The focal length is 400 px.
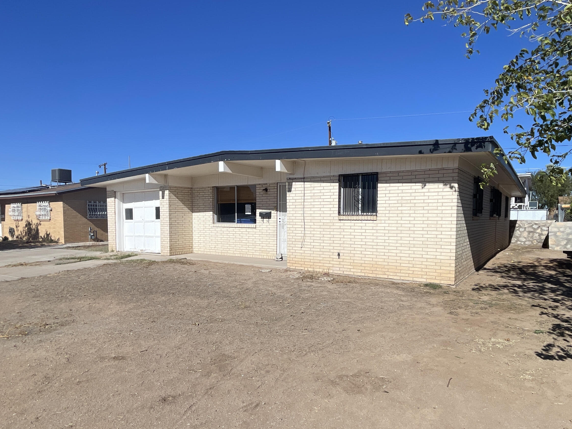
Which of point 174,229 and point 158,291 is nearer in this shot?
point 158,291

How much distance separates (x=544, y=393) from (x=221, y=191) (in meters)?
10.9

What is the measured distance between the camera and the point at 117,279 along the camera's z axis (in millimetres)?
9439

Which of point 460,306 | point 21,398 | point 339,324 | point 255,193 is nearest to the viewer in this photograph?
point 21,398

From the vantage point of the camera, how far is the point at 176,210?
44.7 feet

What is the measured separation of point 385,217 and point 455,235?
4.80ft

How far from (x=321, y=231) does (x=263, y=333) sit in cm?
496

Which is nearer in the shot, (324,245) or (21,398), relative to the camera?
(21,398)

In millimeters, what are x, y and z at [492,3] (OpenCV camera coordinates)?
(3391, -3489, 6801)

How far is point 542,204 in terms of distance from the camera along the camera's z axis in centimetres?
4140

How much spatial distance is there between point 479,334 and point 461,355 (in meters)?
0.96

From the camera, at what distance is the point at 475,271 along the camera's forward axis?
1148 centimetres

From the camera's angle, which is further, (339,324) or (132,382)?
(339,324)

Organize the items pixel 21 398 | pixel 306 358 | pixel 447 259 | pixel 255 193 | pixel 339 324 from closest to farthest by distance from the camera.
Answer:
pixel 21 398, pixel 306 358, pixel 339 324, pixel 447 259, pixel 255 193

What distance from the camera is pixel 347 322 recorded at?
237 inches

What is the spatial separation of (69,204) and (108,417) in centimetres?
2009

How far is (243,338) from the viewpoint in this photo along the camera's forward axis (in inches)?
206

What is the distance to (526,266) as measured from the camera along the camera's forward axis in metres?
12.8

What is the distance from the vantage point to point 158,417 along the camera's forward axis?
3.24 metres

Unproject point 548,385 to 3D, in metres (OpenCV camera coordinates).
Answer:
(2.45, 1.60, 3.98)

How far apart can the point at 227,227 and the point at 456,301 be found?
7753mm

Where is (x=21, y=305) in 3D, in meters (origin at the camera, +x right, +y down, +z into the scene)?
(-4.62, 1.58, 6.83)

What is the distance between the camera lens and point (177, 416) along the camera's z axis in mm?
3282
